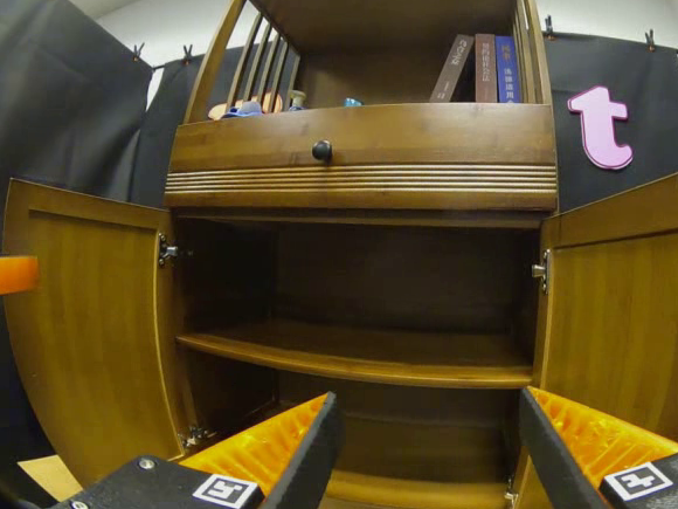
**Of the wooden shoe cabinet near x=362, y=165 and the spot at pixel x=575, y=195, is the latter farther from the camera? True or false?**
true

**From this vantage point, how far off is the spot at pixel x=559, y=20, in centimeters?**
129.7 cm

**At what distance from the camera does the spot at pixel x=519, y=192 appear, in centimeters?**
36.6 cm

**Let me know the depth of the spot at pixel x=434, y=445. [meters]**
0.717 m

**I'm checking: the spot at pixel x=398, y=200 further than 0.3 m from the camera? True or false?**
true

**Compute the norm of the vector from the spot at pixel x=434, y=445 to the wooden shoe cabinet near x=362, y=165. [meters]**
0.694 m

